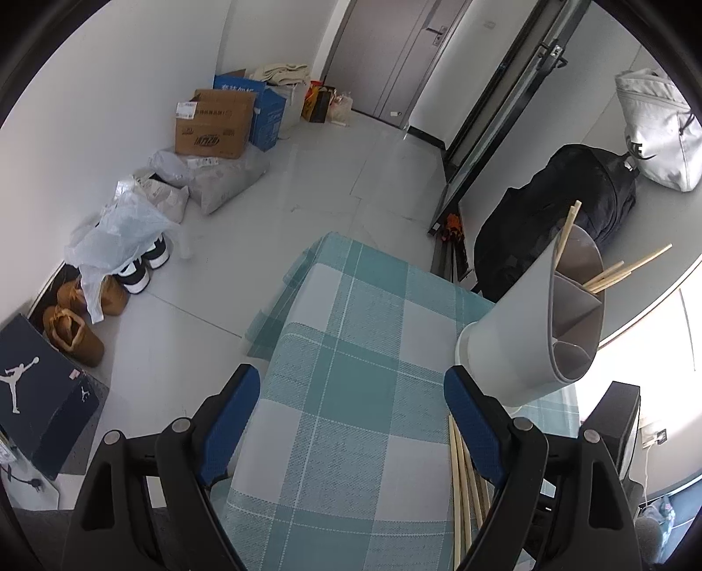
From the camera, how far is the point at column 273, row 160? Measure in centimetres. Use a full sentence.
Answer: From the lens, the point at column 273, row 160 is about 109.4 cm away.
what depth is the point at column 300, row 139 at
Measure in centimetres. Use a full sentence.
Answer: Along the camera's viewing axis, the point at column 300, row 139 is 130.4 cm out.
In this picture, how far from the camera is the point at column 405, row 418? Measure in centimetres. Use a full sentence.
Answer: The distance between the lens and the point at column 405, row 418 is 21.4 cm.
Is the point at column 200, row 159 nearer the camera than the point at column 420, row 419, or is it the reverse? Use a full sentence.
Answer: Between the point at column 200, row 159 and the point at column 420, row 419, the one that comes first in depth is the point at column 420, row 419.
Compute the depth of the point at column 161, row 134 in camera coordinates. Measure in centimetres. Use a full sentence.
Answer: Looking through the camera, the point at column 161, row 134 is about 64.3 cm away.
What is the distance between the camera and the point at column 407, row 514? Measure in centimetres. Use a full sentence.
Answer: From the lens, the point at column 407, row 514 is about 16.3 cm away.
